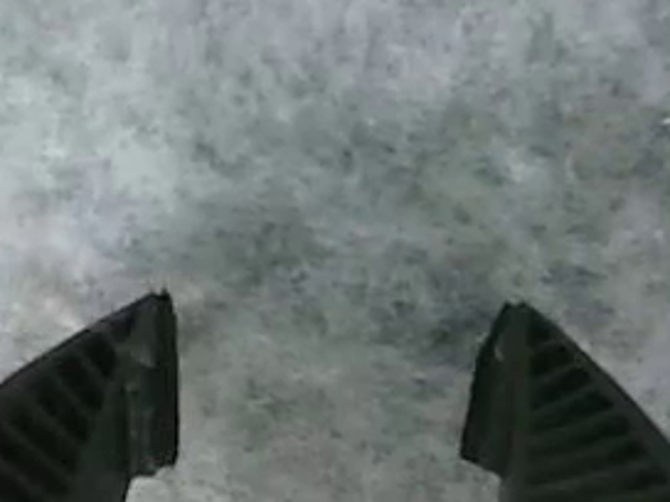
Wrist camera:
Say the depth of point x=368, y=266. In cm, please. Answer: 12.8 cm
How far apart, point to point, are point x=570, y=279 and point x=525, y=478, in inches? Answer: 1.4 in
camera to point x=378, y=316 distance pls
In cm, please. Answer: 13.0 cm
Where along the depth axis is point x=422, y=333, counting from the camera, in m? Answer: 0.131 m
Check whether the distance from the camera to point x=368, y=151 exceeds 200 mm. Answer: no
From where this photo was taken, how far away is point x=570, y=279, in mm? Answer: 131 mm
